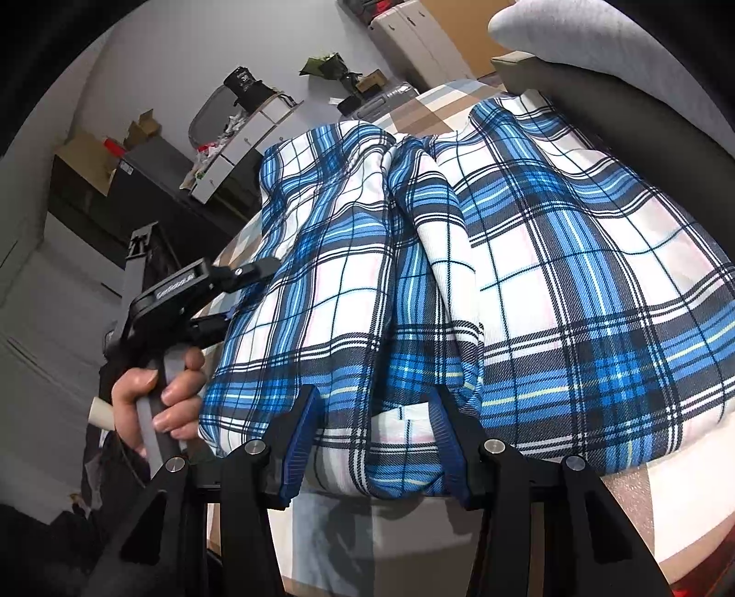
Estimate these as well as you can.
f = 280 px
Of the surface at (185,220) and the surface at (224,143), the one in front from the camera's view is the surface at (224,143).
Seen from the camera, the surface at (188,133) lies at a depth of 5 feet.
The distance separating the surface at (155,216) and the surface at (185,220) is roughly 1 foot.
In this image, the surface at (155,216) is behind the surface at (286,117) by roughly 1 foot.
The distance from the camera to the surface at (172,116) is 4 feet.
